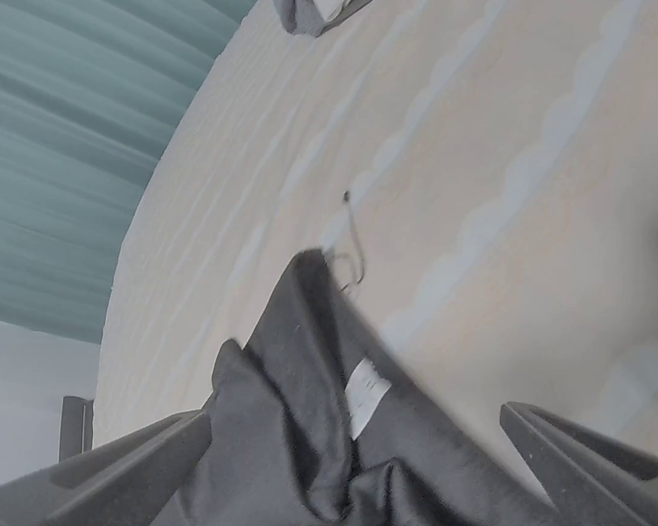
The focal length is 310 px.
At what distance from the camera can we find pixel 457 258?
122mm

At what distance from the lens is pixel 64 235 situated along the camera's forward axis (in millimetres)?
1522

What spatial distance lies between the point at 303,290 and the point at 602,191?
0.141m

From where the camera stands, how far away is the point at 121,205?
5.118 ft

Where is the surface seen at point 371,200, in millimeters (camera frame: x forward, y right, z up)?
(169, 23, 34)

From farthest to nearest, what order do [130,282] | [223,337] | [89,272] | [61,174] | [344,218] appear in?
[89,272] → [61,174] → [130,282] → [223,337] → [344,218]

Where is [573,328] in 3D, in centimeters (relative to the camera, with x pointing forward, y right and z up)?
(8.3, 7.7, -2.1)

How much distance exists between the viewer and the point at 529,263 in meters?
0.099

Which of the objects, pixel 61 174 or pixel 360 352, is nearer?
pixel 360 352

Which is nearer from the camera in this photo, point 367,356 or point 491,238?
point 491,238

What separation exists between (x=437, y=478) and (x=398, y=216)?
11.4cm

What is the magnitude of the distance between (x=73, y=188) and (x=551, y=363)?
1976 mm

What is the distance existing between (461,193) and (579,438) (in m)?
0.102

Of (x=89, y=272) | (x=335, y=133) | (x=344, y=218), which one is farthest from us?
(x=89, y=272)

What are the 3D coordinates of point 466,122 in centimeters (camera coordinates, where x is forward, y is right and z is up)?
(13.4, 6.5, 6.7)

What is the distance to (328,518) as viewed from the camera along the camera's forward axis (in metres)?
0.107

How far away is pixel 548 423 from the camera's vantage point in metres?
0.066

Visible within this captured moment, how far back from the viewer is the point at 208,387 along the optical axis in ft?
0.828

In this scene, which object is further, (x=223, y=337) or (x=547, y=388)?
(x=223, y=337)

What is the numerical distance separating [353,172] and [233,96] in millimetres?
442

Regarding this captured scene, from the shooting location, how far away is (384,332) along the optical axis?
0.458 feet

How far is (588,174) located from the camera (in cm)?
8.9

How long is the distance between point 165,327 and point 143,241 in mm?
507
